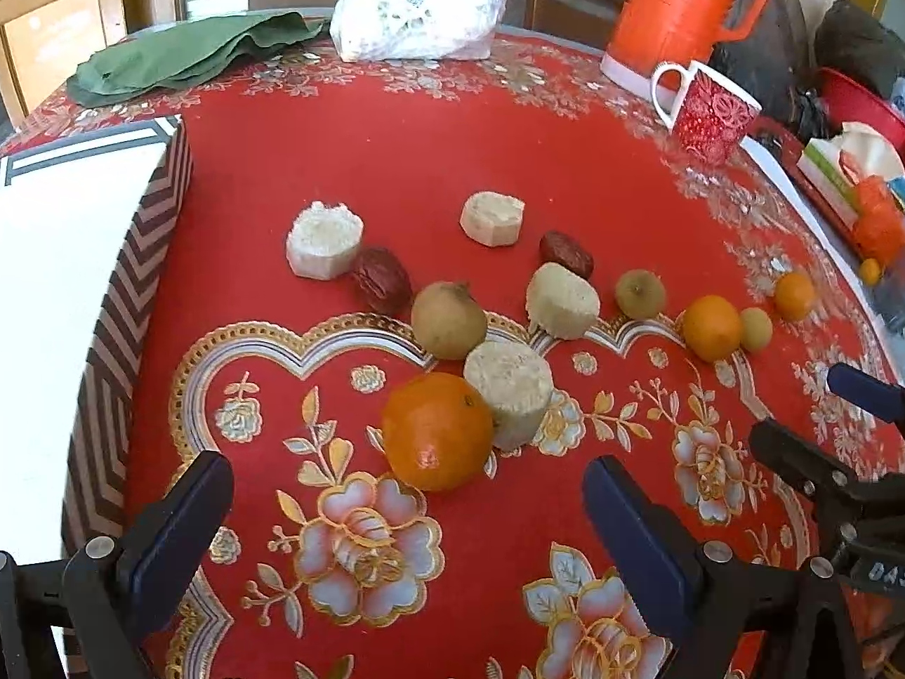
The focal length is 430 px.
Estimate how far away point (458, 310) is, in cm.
15.0
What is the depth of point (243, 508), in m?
0.12
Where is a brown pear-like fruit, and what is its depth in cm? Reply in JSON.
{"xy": [449, 321], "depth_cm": 15.0}
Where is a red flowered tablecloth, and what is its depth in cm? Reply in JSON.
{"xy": [413, 166], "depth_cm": 23.5}
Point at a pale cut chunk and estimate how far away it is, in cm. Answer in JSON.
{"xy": [511, 391], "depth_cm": 13.8}
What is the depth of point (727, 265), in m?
0.24
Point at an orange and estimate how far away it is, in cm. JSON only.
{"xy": [437, 431], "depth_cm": 11.6}
